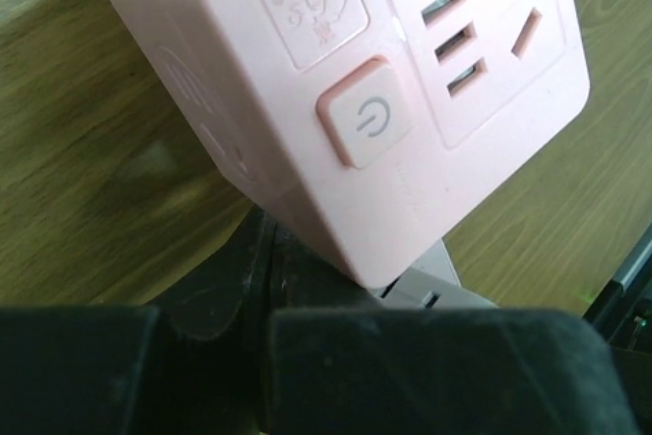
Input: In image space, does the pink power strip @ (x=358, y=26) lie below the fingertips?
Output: no
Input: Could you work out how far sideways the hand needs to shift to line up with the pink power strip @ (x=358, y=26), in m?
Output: 0.014m to the right
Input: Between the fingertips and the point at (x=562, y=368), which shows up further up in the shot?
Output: the fingertips
